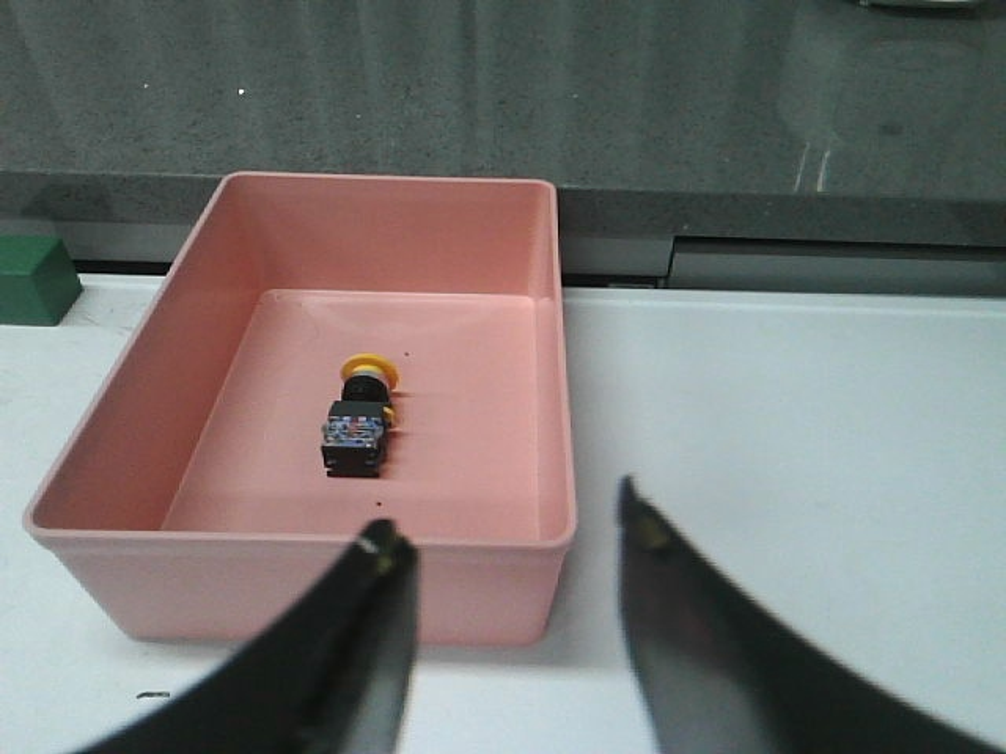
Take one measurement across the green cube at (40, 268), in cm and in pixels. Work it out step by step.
Real size ≈ 6.6 cm
Opposite edges: (40, 236), (40, 324)
Size in pixels = 324 - 236 = 88 px
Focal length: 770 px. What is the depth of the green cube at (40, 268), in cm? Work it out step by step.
Depth = focal length × real size / size in pixels = 770 × 6.6 / 88 = 57.8 cm
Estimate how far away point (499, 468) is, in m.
0.49
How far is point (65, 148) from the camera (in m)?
0.60
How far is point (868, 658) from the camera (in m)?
0.40
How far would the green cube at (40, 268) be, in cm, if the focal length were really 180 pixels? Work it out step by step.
Depth = focal length × real size / size in pixels = 180 × 6.6 / 88 = 13.5 cm
